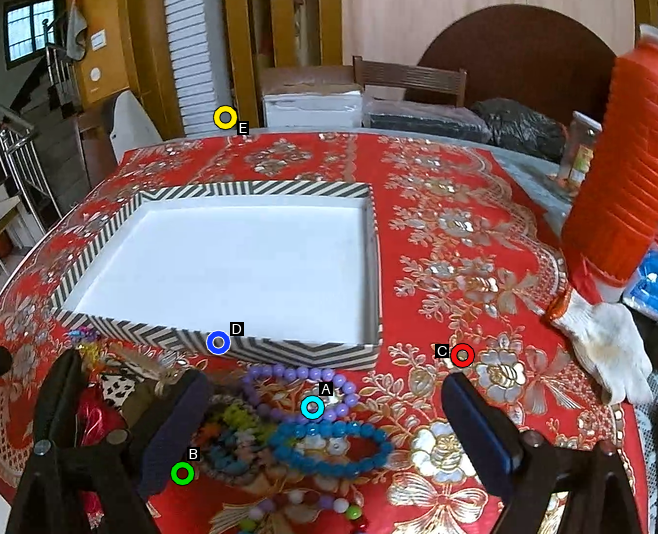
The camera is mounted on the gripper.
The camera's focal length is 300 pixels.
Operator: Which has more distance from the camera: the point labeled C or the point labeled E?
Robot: point labeled E
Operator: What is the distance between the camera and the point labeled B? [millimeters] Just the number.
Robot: 148
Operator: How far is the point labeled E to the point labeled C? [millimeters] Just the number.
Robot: 1334
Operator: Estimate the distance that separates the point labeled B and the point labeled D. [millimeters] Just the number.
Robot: 100
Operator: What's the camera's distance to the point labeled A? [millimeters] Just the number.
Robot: 191
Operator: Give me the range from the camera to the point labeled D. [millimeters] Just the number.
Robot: 198
